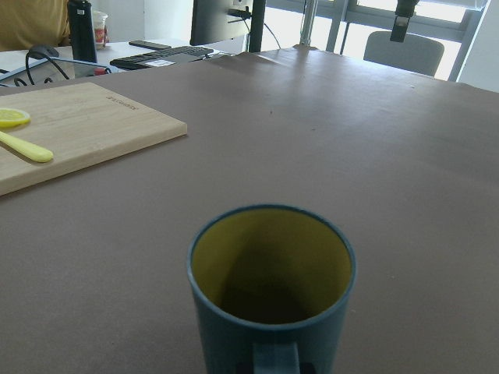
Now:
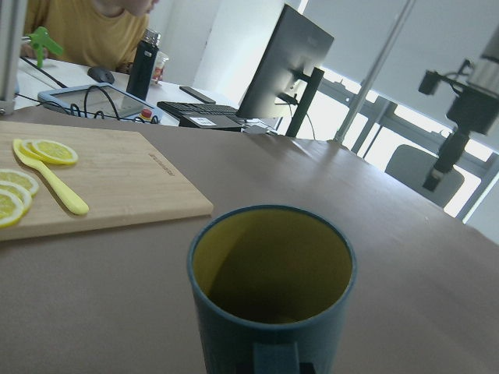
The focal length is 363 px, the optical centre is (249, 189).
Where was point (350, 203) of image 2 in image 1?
[330, 92]
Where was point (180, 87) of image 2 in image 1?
[130, 43]
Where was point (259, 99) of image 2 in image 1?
[209, 22]
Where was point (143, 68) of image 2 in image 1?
[81, 30]
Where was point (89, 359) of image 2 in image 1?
[92, 276]
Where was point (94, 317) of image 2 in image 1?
[88, 242]
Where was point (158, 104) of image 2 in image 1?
[111, 62]
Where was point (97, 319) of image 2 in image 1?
[92, 243]
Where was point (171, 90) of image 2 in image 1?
[122, 48]
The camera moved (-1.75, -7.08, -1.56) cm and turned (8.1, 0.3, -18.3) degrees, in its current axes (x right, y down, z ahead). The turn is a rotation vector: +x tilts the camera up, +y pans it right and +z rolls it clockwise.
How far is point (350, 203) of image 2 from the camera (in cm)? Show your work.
In image 1: (330, 92)
Lens distortion: small
Without the rotation = (330, 92) rotated by (-8.1, -0.3, 18.3) degrees = (344, 174)
Disparity in y = 174 − 203 = -29 px
Pixels from centre = 174 − 189 = -15 px
Depth = (focal length × move down − pixels from centre × move ahead) / disparity = (363 × (-7.08) − (-15) × (-1.56)) / (-29) = (-2570.04 − 23.4) / (-29) = -2593.44 / (-29) = 89.4 cm
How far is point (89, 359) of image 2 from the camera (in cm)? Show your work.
In image 1: (92, 276)
Lens distortion: small
Without the rotation = (92, 276) rotated by (-8.1, -0.3, 18.3) degrees = (56, 275)
Disparity in y = 275 − 359 = -84 px
Pixels from centre = 275 − 189 = 86 px
Depth = (focal length × move down − pixels from centre × move ahead) / disparity = (363 × (-7.08) − 86 × (-1.56)) / (-84) = (-2570.04 − (-134.16)) / (-84) = -2435.88 / (-84) = 29.0 cm
